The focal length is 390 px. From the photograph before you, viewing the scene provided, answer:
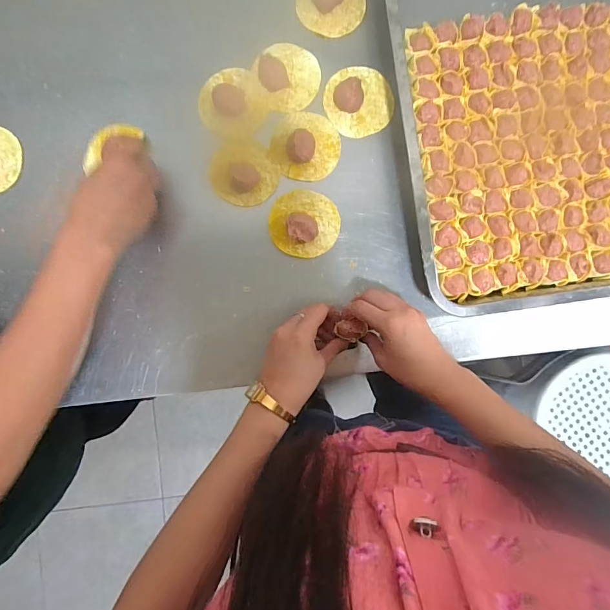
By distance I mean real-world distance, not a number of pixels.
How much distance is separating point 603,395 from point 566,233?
1.694 ft

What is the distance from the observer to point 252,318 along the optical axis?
1.534 feet

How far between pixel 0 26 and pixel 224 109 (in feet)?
0.94

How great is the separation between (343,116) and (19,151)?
1.283ft

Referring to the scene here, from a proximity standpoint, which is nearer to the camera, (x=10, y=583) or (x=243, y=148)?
(x=243, y=148)

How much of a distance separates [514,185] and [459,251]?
101 millimetres

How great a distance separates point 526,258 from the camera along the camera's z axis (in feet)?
1.48

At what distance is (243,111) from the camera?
466 mm

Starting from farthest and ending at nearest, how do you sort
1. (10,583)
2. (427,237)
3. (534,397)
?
(10,583) > (534,397) > (427,237)

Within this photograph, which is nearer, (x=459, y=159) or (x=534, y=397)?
(x=459, y=159)

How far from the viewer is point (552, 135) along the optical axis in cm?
45.2

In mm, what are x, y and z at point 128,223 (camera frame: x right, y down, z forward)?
(-178, -83, 388)

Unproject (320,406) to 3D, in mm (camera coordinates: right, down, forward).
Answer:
(47, 317, 1237)

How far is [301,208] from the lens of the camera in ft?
1.53

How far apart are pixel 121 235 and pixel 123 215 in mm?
21

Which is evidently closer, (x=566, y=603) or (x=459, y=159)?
(x=566, y=603)

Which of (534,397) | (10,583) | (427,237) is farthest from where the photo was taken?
(10,583)

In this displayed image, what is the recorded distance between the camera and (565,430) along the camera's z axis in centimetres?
78.3

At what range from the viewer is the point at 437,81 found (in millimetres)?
446

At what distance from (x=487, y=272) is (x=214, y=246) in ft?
1.04

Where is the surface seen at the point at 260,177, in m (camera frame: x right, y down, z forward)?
(-0.054, -0.154, 0.465)

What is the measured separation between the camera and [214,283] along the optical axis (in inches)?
18.23

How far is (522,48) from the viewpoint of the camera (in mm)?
452
